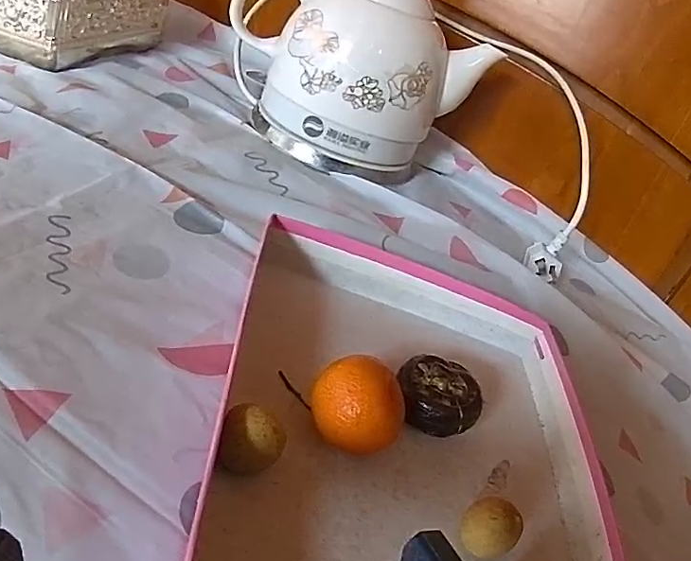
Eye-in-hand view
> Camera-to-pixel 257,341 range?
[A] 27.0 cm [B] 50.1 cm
[A]
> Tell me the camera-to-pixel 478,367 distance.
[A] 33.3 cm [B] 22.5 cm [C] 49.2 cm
[A]
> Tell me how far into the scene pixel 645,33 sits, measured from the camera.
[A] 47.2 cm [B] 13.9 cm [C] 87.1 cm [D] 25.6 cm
[A]
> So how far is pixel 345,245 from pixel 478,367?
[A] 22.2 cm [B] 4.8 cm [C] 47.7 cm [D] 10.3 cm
[D]
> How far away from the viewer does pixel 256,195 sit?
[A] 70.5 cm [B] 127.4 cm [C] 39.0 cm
[C]
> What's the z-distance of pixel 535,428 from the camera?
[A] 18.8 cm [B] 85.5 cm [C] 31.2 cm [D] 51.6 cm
[C]
